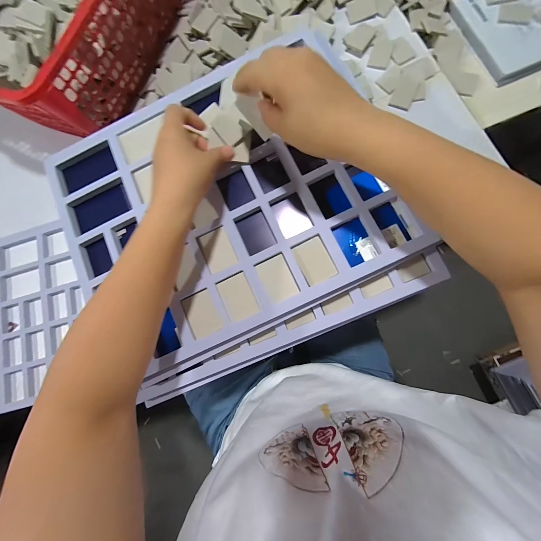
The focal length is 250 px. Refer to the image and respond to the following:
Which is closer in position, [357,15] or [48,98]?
[48,98]

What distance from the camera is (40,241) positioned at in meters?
0.525

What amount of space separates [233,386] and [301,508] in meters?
0.335

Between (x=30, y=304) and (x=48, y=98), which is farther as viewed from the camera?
(x=30, y=304)

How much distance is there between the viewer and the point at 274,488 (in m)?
0.192

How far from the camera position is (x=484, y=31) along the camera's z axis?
493mm

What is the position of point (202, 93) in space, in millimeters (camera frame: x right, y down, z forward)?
(-101, -264, 368)

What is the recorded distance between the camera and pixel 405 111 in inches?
18.78

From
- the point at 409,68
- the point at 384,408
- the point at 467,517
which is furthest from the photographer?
the point at 409,68

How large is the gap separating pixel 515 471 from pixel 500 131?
1.206m

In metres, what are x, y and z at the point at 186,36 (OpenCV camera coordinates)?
(-0.180, -0.505, 0.532)

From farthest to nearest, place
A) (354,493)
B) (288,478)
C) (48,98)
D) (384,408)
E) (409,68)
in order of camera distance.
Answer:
(409,68) → (48,98) → (384,408) → (288,478) → (354,493)

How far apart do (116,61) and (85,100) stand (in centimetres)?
10.2

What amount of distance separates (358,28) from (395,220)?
49.0cm

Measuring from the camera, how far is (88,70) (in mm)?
427

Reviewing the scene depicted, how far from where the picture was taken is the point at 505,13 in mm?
493

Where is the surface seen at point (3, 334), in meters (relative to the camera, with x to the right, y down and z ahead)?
(-0.539, 0.130, 0.497)

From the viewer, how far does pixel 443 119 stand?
472 mm

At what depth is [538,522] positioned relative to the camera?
14.0 centimetres

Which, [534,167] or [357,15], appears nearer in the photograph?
[357,15]

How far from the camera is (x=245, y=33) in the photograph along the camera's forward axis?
515 millimetres

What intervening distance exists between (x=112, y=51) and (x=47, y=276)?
45.3 centimetres

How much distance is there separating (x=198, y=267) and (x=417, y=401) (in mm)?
299
